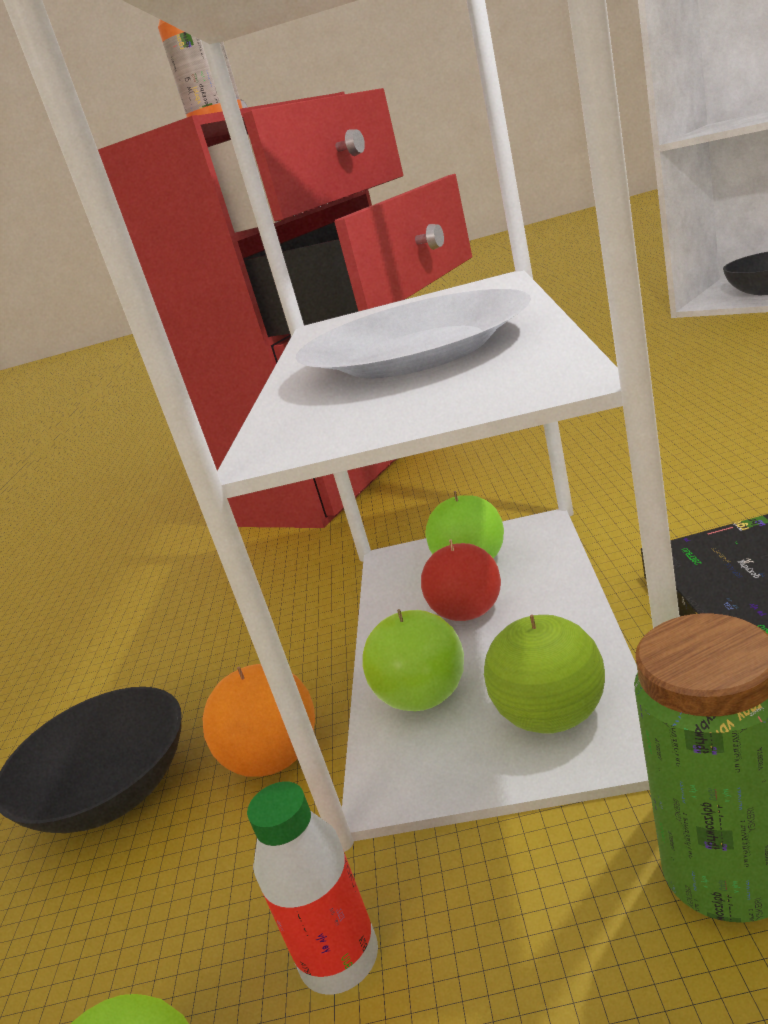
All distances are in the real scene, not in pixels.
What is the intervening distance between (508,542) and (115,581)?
0.502m

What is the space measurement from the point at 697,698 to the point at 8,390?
8.713ft

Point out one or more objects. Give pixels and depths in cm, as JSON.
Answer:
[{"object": "jar", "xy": [708, 759], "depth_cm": 36.1}, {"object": "bowl", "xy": [92, 761], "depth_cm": 66.2}]

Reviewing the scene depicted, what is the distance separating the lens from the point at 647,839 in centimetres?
46.8

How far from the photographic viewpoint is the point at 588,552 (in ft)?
2.535

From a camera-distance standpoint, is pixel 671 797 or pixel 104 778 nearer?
pixel 671 797

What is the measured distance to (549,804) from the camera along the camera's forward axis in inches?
19.93

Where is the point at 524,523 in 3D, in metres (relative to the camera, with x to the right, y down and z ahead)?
(0.149, 0.012, 0.843)

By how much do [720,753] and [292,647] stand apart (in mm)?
463

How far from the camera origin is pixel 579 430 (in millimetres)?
1055

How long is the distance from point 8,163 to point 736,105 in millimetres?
2451

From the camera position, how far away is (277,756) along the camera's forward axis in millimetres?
569

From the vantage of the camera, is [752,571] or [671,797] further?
[752,571]

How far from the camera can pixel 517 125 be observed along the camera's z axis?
2.850m

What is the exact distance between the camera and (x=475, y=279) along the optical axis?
2.242 metres

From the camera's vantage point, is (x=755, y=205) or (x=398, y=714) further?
(x=755, y=205)

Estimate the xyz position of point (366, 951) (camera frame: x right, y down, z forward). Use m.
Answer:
(-0.010, 0.240, 0.434)

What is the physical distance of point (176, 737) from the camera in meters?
0.602
